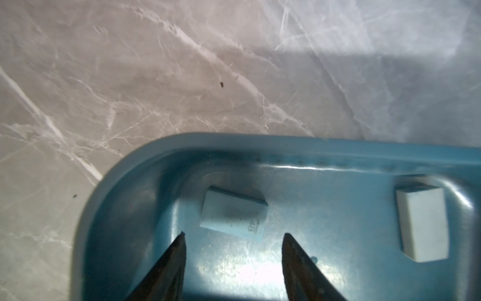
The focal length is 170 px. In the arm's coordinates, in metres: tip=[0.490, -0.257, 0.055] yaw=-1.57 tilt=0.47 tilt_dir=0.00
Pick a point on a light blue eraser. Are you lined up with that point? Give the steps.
Light blue eraser: pixel (233, 211)
Spot straight below the gripper: (235, 226)
Gap right in the image: about -0.001 m
Gap up in the image: about 0.010 m
Image right, in the arm's axes = (cos(yaw), sin(yaw)) = (cos(-1.57), sin(-1.57)) = (0.001, -1.000)
Image up, in the arm's axes = (-sin(yaw), cos(yaw)) = (1.000, 0.001)
Move = gap right * image right + gap up * image up = -0.001 * (0.001, -1.000) + 0.010 * (1.000, 0.001) = (0.010, 0.001) m
New position = tip + move = (0.490, -0.257) + (0.010, 0.001) = (0.500, -0.256) m
Length of the move = sqrt(0.010^2 + 0.001^2) = 0.010 m
Lined up (within 0.02 m)? 0.010 < 0.02, so yes
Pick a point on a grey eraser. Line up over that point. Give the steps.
Grey eraser: pixel (423, 224)
Spot straight below the gripper: (235, 226)
Gap right in the image: about 0.126 m
Gap up in the image: about 0.002 m
Image right, in the arm's axes = (cos(yaw), sin(yaw)) = (cos(-1.57), sin(-1.57)) = (0.001, -1.000)
Image up, in the arm's axes = (-sin(yaw), cos(yaw)) = (1.000, 0.001)
Move = gap right * image right + gap up * image up = 0.126 * (0.001, -1.000) + 0.002 * (1.000, 0.001) = (0.002, -0.126) m
New position = tip + move = (0.490, -0.257) + (0.002, -0.126) = (0.492, -0.383) m
Length of the move = sqrt(0.002^2 + (-0.126)^2) = 0.126 m
Lined up before the move (within 0.02 m)? 0.126 >= 0.02, so no
